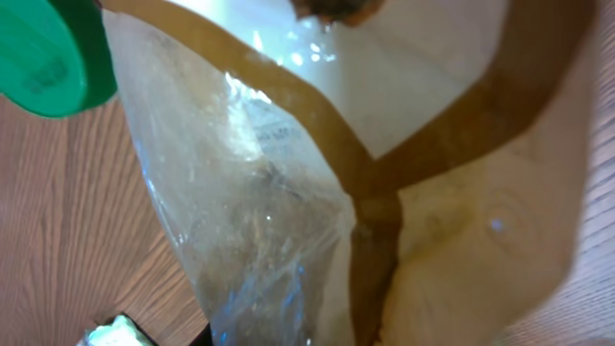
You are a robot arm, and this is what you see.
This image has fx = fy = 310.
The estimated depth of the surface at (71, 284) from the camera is 15.9 inches.
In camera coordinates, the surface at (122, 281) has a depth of 14.5 inches.
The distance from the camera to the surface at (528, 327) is 10.0 inches.
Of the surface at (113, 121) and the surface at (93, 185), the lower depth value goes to the surface at (113, 121).
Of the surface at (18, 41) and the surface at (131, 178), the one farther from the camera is the surface at (131, 178).
